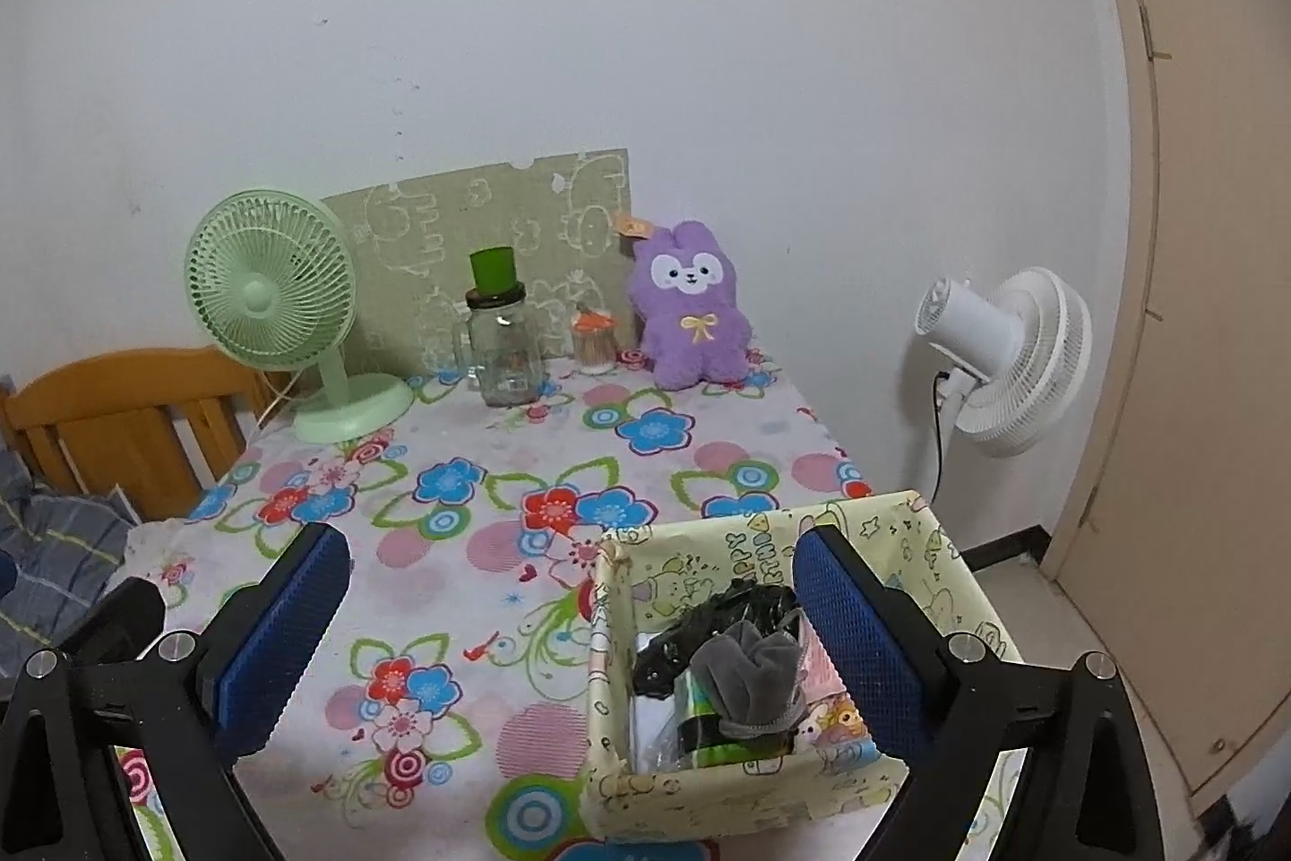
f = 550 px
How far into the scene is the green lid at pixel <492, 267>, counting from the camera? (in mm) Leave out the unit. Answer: 618
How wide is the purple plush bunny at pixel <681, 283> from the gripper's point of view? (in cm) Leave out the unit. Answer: 11.8
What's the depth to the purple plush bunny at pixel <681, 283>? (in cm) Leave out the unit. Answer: 65.4
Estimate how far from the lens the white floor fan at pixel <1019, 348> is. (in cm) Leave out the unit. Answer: 57.5
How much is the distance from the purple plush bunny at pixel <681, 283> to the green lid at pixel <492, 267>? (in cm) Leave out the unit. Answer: 22.6
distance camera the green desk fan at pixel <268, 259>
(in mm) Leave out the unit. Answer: 508
